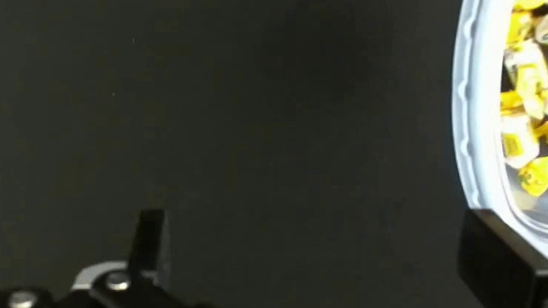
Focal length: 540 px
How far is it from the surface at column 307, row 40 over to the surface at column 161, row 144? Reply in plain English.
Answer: The estimated distance from the surface at column 161, row 144 to the surface at column 307, row 40 is 3.8 inches.
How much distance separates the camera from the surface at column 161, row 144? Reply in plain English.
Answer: The distance between the lens and the surface at column 161, row 144 is 11.7 inches.
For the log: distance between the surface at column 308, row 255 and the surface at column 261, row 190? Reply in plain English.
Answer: The surface at column 308, row 255 and the surface at column 261, row 190 sit about 1.9 inches from each other.
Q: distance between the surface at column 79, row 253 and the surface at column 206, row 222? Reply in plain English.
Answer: Between the surface at column 79, row 253 and the surface at column 206, row 222, the distance is 3.4 inches.
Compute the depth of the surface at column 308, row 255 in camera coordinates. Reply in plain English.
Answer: From the lens, the surface at column 308, row 255 is about 12.3 inches away.
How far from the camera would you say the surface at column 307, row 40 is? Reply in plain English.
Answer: The z-distance from the camera to the surface at column 307, row 40 is 10.8 inches.
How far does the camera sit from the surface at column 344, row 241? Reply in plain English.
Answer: The scene depth at the surface at column 344, row 241 is 12.1 inches.
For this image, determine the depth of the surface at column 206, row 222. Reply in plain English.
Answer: Seen from the camera, the surface at column 206, row 222 lies at a depth of 12.2 inches.
